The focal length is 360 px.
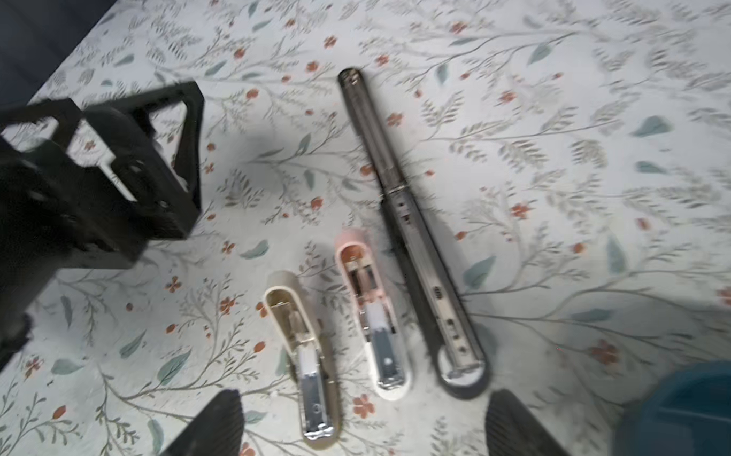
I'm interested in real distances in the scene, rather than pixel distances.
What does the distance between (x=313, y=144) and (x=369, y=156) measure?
7.7 cm

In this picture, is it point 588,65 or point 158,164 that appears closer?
point 158,164

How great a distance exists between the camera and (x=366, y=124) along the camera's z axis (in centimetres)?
31.7

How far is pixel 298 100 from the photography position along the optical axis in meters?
0.386

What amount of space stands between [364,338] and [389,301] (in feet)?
0.104

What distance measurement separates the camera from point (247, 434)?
0.862ft

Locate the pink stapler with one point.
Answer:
(374, 315)

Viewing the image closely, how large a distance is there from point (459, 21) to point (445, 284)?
29.2cm

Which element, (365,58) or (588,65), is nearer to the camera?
(588,65)

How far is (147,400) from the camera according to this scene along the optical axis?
286 millimetres

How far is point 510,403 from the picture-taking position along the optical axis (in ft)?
0.304

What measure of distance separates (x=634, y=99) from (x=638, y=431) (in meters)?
0.263

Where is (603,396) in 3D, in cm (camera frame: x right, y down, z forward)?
(14.9, 9.8, 23.1)

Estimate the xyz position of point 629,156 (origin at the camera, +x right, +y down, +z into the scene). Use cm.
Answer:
(21.5, -5.5, 29.0)

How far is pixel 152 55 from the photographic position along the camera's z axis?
470 mm

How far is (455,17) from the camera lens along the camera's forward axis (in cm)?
39.1

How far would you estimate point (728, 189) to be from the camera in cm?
26.5

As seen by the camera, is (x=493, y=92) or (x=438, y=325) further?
(x=493, y=92)
